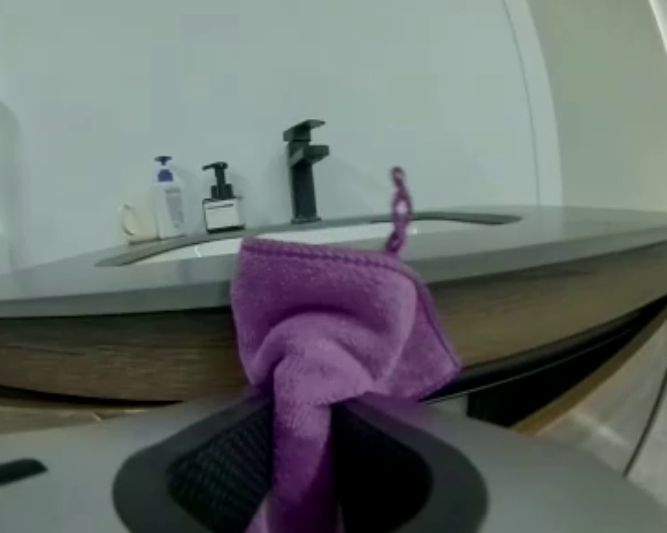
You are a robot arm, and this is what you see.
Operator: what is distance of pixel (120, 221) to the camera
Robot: Around 535 millimetres.
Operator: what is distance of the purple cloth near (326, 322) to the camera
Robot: Around 100 millimetres.
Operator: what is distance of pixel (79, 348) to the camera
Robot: Around 113 millimetres.
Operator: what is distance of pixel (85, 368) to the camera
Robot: Around 116 millimetres.
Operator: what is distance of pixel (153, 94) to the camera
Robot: Around 484 millimetres.
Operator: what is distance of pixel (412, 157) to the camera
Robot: Around 582 millimetres.
